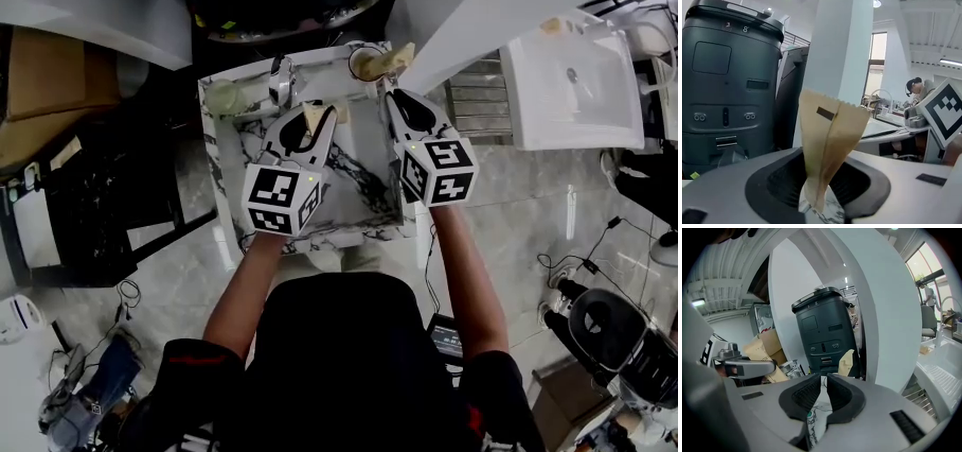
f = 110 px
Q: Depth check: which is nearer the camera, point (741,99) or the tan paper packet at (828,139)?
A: tan paper packet at (828,139)
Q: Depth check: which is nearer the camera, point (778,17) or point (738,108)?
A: point (738,108)
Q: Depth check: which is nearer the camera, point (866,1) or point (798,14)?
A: point (866,1)
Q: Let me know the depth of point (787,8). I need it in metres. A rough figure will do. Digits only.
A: 3.6
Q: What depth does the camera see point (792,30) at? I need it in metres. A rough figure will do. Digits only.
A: 4.4
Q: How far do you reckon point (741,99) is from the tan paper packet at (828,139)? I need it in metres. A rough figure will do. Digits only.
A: 0.5
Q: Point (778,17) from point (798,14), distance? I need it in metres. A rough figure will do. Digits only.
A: 1.1
